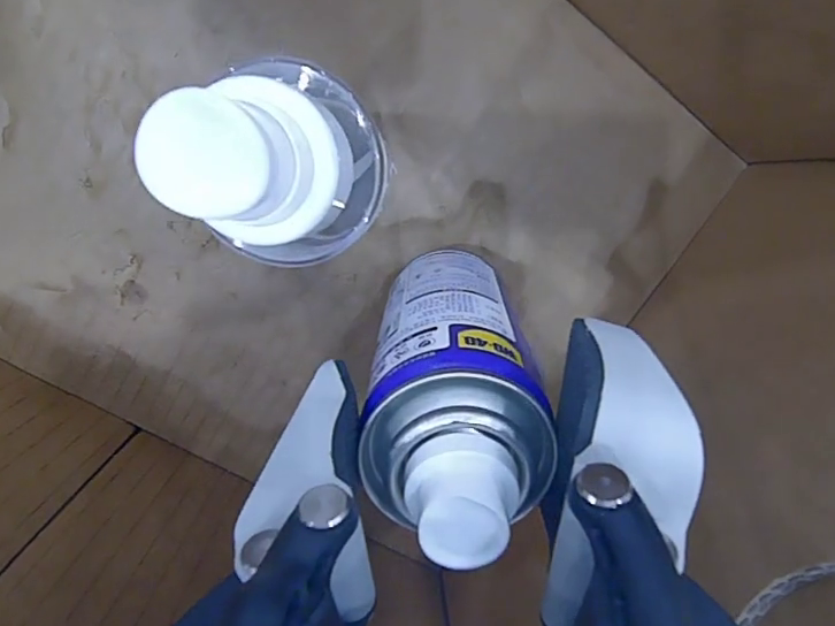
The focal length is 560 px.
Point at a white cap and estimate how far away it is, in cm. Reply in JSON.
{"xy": [464, 494], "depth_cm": 8.8}
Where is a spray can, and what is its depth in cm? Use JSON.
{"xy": [458, 443], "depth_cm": 9.7}
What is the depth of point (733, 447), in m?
0.158
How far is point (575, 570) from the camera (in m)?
0.085
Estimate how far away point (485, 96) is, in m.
0.205
